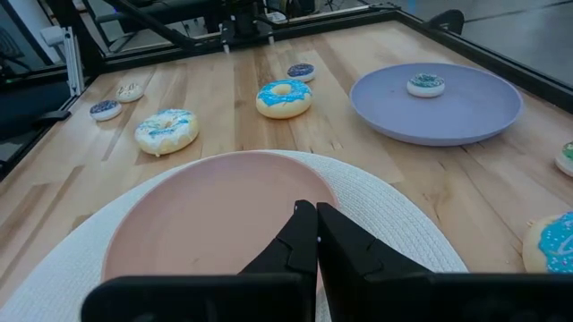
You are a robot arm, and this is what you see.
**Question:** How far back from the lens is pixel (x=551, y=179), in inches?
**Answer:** Its depth is about 11.0 in.

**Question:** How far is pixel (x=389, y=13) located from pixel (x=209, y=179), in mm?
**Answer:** Looks like 659 mm.

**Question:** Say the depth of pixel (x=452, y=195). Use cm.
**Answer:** The depth is 27.9 cm.

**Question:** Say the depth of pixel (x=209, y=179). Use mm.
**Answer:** It's 315 mm away.

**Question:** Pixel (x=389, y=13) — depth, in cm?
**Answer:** The depth is 72.1 cm.

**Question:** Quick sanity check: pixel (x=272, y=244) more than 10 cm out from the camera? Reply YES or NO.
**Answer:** NO

